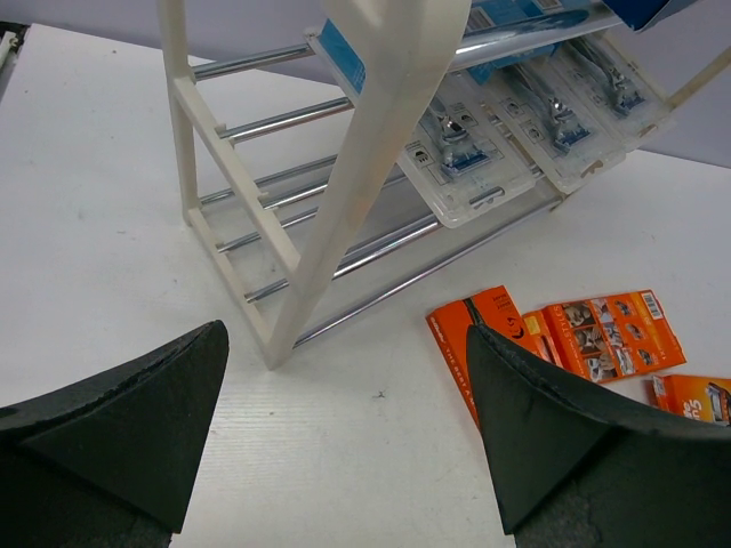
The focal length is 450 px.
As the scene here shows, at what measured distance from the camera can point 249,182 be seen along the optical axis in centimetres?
27.5

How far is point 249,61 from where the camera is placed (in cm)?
32.9

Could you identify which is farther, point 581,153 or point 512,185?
point 581,153

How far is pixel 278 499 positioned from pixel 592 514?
36.6cm

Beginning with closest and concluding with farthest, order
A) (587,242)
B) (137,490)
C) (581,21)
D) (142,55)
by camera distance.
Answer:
(137,490) < (581,21) < (142,55) < (587,242)

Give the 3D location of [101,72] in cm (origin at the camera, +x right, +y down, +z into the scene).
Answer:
(-30.0, -23.7, 50.8)

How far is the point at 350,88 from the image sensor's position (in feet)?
1.082

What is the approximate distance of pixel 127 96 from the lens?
506mm

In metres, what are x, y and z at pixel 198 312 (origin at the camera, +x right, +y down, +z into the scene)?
(-0.158, 0.032, 0.430)

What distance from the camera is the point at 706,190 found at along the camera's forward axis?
75.2 cm

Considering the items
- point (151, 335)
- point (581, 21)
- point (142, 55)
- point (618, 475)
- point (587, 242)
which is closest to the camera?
point (618, 475)

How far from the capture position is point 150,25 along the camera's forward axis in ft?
1.718

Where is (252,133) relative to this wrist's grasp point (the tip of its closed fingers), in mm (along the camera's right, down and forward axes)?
(-71, -118, 160)

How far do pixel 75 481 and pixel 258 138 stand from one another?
509 millimetres

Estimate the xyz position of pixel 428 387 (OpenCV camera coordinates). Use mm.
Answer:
(68, 113, 466)

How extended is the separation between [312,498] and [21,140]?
45.2 centimetres

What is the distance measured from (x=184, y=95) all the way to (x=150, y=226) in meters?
0.195

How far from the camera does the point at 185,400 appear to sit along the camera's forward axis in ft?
0.370

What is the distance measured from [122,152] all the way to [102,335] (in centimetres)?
20.3

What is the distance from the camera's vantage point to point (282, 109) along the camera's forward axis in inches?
22.18

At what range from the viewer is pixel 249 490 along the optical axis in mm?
381

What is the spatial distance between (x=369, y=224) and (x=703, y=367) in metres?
0.480

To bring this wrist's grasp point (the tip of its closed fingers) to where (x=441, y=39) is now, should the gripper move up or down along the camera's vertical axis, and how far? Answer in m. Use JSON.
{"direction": "up", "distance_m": 0.082}

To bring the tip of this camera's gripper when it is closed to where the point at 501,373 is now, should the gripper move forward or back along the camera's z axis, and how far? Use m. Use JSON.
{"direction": "back", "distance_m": 0.036}

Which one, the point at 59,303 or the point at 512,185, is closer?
the point at 512,185

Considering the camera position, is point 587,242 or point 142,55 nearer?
point 142,55

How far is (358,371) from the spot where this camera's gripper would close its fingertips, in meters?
0.312
